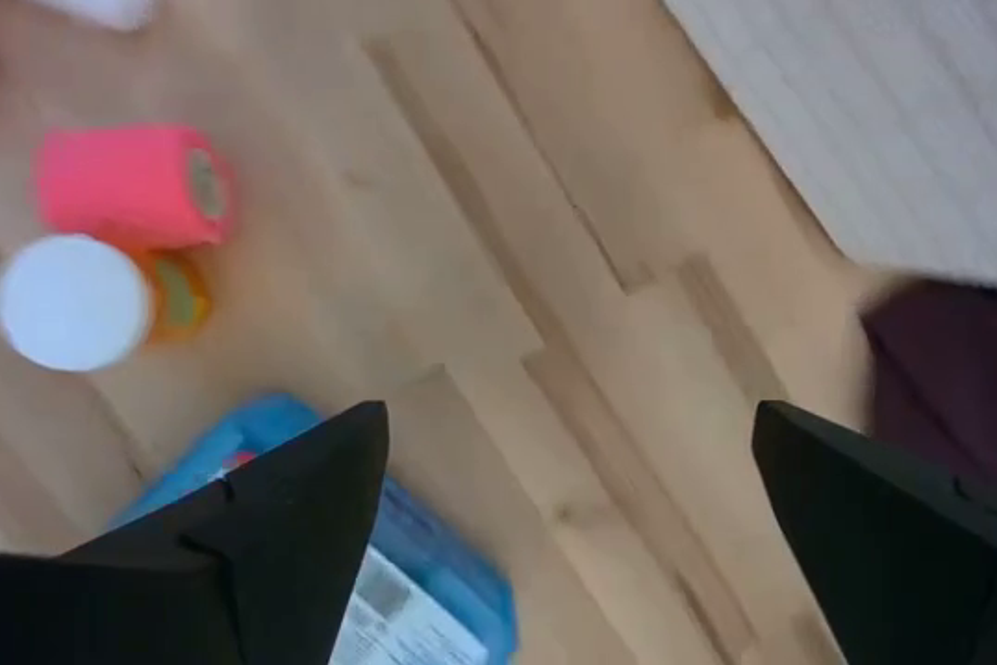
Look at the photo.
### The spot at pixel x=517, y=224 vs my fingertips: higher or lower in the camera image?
Higher

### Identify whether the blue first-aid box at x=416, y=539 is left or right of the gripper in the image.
Left

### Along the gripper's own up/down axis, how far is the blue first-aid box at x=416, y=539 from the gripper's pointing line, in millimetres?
107 millimetres down

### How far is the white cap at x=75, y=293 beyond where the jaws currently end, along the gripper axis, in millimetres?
94 millimetres

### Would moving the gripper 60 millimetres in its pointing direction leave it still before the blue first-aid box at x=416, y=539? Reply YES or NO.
YES

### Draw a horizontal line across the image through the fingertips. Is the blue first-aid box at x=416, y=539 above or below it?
Below

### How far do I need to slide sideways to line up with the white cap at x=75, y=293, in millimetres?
163 millimetres to the left

